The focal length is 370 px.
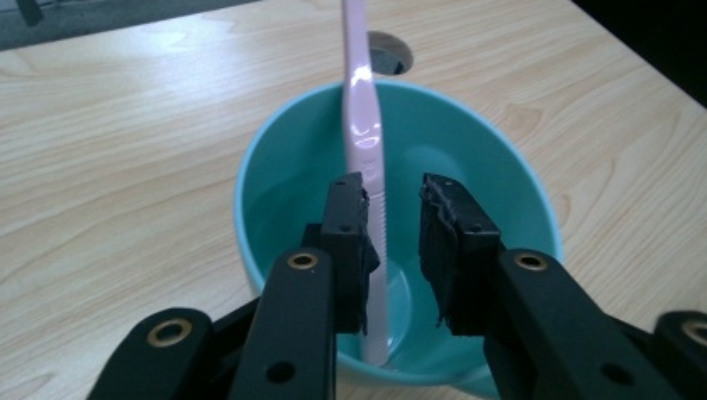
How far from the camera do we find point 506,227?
0.118m

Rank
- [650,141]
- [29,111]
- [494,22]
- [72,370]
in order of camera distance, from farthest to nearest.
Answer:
[494,22]
[650,141]
[29,111]
[72,370]

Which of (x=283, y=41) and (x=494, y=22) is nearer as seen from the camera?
(x=283, y=41)

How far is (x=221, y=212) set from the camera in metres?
0.193

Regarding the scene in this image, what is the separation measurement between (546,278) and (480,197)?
2.69 inches

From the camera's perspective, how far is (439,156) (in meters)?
0.139

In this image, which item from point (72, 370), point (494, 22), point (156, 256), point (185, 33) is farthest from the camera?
point (494, 22)

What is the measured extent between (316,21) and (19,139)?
207 millimetres

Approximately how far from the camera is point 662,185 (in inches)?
10.84

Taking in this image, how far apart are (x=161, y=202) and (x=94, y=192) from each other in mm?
33

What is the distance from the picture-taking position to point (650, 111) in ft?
1.059

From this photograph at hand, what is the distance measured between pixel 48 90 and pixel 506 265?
0.845ft

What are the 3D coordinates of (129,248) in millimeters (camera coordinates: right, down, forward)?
(-106, 23, 174)

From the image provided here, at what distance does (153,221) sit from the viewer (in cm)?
18.3

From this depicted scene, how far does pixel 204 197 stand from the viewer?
0.641 feet

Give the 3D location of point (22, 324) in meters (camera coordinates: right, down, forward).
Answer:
(-0.135, 0.051, 0.150)

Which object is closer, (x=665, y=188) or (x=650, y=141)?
(x=665, y=188)

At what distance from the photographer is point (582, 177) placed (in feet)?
0.861

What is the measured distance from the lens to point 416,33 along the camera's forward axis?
310 millimetres

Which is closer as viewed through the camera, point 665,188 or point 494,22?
point 665,188

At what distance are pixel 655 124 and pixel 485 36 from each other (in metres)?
0.165

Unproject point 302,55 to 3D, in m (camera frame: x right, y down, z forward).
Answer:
(-0.037, -0.105, 0.267)

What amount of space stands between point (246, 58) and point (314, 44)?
5.3 centimetres
